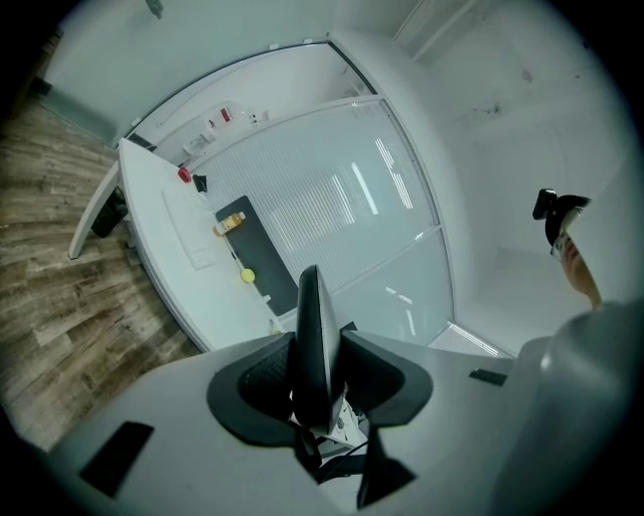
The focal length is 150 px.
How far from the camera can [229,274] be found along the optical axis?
0.685 metres

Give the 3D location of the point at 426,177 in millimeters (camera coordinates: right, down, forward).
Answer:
(868, -661, 1020)

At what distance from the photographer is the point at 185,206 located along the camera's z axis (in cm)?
52.4

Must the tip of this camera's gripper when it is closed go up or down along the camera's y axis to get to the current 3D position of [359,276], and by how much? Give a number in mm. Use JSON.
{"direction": "down", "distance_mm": 77}

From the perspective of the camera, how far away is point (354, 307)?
107.7 cm

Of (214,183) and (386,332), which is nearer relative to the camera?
(214,183)

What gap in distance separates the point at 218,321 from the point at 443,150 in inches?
79.85

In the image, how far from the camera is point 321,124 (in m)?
0.820

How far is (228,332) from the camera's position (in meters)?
0.461

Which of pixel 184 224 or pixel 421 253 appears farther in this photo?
pixel 421 253

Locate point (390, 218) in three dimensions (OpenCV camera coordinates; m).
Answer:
(0.514, -0.292, 1.035)

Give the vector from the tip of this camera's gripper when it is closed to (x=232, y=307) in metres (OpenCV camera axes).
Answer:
(-0.375, 0.155, 0.461)

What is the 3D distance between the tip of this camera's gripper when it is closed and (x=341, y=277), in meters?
0.926

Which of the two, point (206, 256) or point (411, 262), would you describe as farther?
point (411, 262)

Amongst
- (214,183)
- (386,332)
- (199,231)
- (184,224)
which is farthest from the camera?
(386,332)

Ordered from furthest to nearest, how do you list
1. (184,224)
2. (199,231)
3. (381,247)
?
(381,247) > (199,231) > (184,224)

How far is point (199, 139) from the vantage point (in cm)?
83.0

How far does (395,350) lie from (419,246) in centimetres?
130.8

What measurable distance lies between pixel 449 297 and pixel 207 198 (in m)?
2.275

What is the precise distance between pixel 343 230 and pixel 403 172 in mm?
682

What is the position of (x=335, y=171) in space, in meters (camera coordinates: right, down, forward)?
(0.097, -0.554, 0.897)

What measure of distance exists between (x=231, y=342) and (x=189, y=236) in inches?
16.81

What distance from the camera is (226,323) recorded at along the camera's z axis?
0.481m

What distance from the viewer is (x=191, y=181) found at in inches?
25.06

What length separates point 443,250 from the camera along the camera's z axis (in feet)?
3.919

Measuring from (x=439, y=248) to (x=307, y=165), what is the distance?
1297 mm

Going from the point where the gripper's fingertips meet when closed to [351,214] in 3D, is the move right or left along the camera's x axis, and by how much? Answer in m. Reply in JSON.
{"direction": "right", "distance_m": 0.196}
